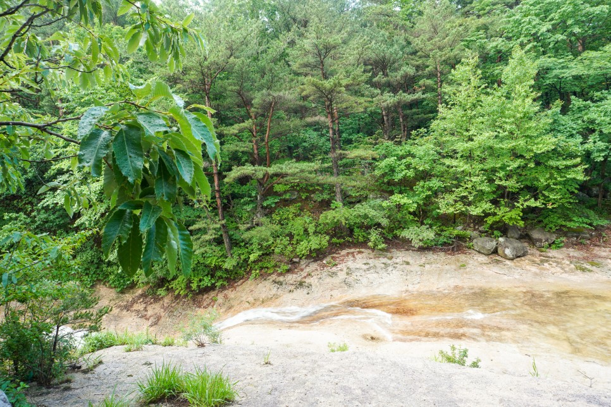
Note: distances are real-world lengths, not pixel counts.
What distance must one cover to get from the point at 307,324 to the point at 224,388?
475 centimetres

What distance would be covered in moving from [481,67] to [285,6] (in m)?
13.4

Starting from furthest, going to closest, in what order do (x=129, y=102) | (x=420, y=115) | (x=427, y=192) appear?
(x=420, y=115) > (x=427, y=192) > (x=129, y=102)

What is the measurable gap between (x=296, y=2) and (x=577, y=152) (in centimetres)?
1804

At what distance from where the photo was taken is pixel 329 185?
39.7ft

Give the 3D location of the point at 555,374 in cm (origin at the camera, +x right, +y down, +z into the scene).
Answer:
(368, 252, 380)

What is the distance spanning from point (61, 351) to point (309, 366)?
8.69 ft

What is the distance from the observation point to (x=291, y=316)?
23.3 ft

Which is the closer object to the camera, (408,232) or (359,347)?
(359,347)

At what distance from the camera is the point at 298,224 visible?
10.2 m

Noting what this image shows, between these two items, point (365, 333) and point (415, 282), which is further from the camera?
point (415, 282)

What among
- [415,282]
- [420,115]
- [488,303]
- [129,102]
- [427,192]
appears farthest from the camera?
[420,115]

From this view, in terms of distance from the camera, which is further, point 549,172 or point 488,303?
point 549,172

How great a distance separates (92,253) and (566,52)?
2161 centimetres

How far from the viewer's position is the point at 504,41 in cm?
1195

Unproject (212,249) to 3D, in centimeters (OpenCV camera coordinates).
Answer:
(-335, 168, 931)

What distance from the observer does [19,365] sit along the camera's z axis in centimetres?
243

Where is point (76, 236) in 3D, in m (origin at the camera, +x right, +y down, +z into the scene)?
(-2.32, 0.33, 2.61)

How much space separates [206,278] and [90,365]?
619 centimetres

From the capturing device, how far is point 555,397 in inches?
93.4

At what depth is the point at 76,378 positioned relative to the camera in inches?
103

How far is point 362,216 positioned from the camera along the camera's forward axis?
945 centimetres

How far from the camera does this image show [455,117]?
9.45 metres
